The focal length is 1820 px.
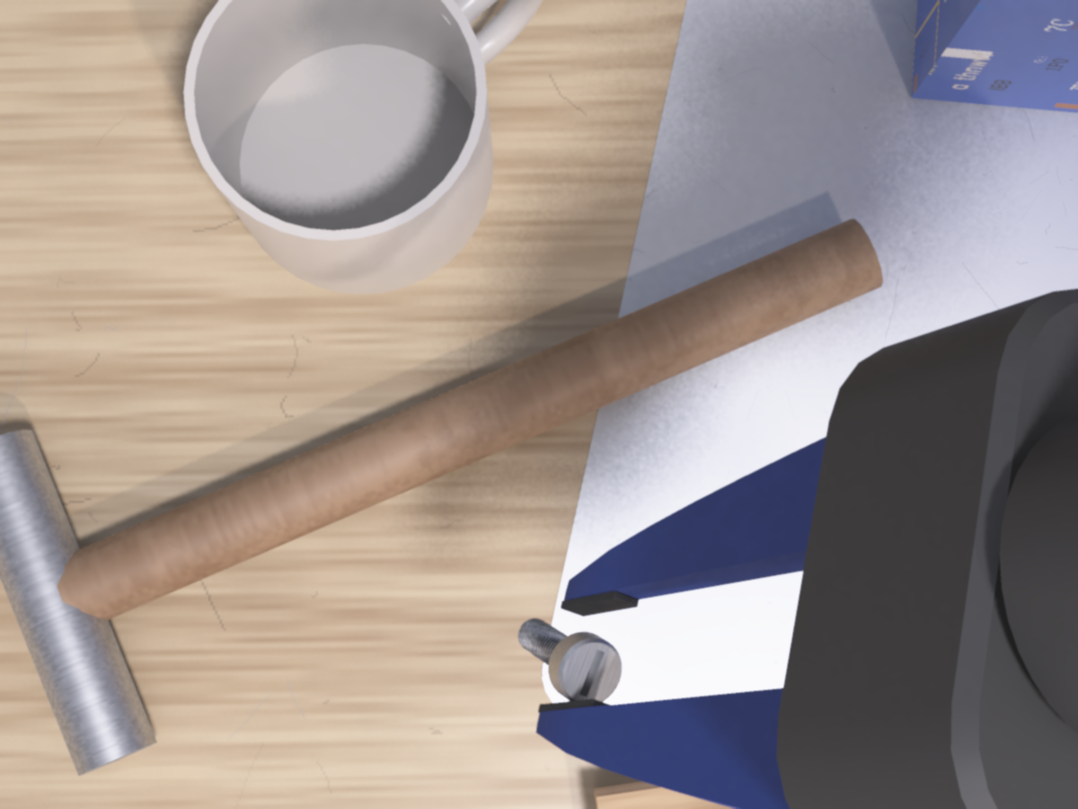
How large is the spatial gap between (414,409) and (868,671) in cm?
33.7

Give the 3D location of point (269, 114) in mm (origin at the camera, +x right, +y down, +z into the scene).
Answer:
(-92, -99, 621)

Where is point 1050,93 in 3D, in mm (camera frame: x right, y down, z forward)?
(170, -103, 605)

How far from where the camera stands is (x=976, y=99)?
620 mm

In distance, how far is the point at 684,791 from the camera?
33.8cm

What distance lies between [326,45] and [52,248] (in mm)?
116

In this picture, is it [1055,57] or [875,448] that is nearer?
[875,448]

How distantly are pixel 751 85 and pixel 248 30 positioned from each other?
174 mm

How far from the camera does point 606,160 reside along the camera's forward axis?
2.045 feet

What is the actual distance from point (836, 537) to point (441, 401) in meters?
0.314

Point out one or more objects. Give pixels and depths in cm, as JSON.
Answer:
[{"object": "bolt", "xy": [574, 660], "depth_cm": 38.9}]

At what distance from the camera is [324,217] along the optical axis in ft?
2.023

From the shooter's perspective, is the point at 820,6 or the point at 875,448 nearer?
the point at 875,448

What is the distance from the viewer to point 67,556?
1.922 ft

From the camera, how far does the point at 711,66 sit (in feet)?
2.057

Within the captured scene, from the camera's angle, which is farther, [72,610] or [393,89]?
[393,89]

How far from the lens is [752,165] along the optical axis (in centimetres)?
62.3

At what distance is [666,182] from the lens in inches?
24.49
